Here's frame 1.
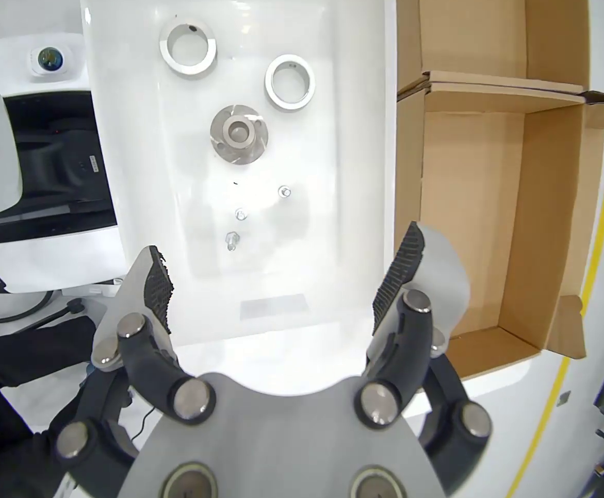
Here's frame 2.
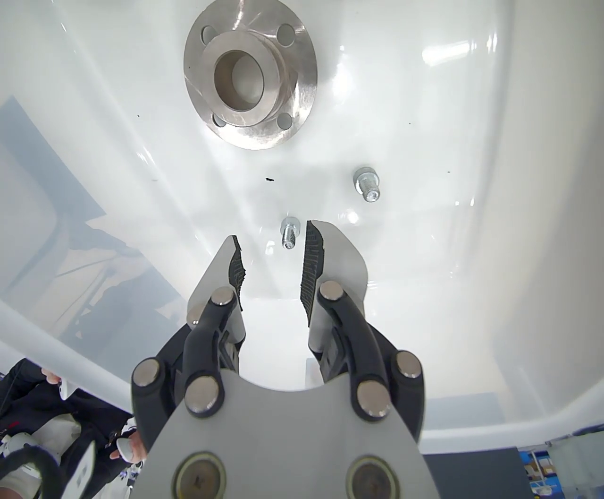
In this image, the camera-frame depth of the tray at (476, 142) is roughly 0.103 m.
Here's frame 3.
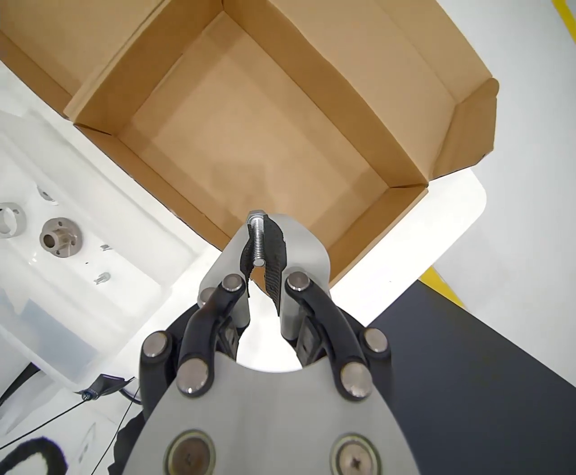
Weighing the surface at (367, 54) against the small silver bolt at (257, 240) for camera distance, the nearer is the small silver bolt at (257, 240).
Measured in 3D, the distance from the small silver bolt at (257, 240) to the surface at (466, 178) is 0.349 m.
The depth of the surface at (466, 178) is 0.298 m.
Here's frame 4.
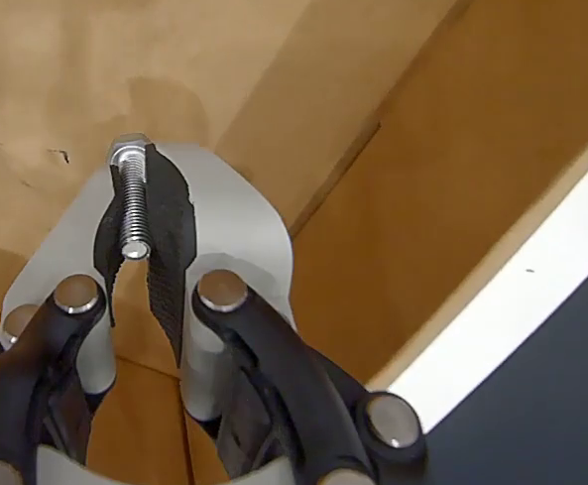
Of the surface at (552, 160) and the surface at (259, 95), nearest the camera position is the surface at (552, 160).
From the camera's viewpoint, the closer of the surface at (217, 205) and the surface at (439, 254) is the surface at (217, 205).
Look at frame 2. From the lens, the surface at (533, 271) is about 0.149 m away.
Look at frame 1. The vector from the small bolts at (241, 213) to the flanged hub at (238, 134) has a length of 0.080 m.
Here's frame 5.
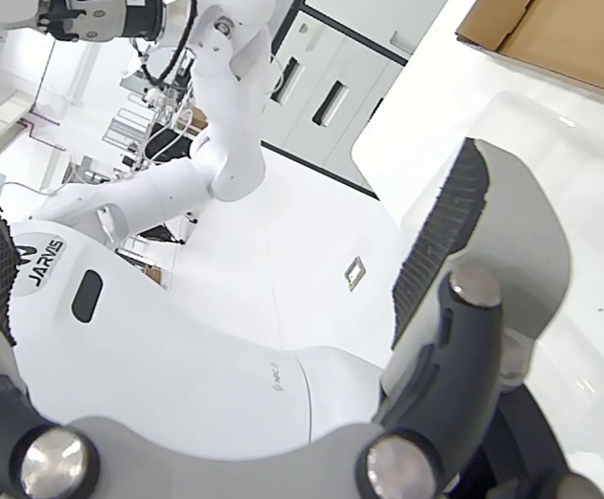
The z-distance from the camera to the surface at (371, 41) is 1.057 m.
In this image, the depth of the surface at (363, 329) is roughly 2.267 m.
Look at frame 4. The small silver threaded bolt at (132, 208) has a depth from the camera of 0.118 m.
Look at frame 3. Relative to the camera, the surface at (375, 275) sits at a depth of 0.321 m.
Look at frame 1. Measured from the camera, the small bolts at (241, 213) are 0.261 m away.
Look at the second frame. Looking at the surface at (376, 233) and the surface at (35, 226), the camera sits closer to the surface at (376, 233).
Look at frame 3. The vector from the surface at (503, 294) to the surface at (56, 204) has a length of 1.911 m.
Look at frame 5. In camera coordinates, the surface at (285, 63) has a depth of 1.028 m.
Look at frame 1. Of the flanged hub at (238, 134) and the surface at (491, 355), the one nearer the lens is the flanged hub at (238, 134).
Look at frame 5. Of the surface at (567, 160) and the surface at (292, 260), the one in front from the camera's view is the surface at (567, 160).
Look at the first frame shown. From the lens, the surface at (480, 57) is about 0.266 m away.
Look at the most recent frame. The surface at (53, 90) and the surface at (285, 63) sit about 5.509 m from each other.
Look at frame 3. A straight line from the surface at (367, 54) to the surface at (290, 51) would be 0.086 m long.
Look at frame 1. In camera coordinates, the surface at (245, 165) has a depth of 0.248 m.
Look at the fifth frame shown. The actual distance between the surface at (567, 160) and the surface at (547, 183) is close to 0.033 m.
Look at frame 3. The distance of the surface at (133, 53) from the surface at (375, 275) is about 0.394 m.
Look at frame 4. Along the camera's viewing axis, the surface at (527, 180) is 0.118 m out.
